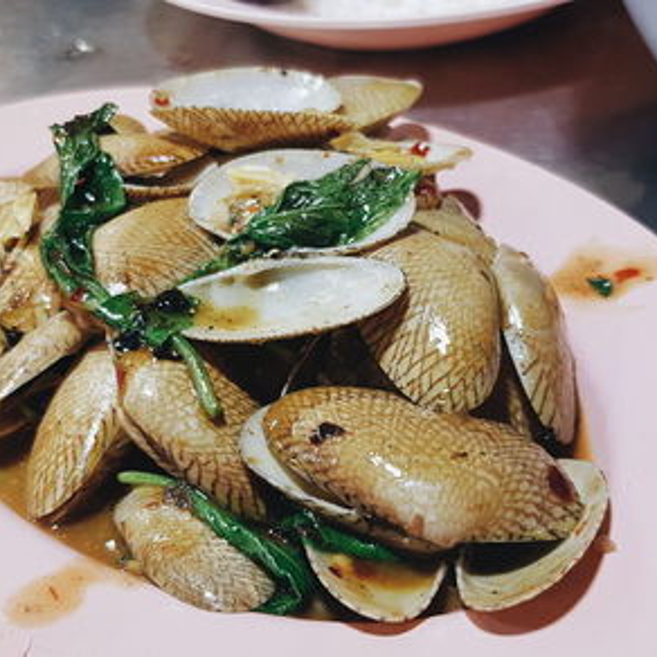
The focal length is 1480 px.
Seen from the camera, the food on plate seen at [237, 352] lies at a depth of 13 inches.
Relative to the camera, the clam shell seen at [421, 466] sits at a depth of 11 inches.
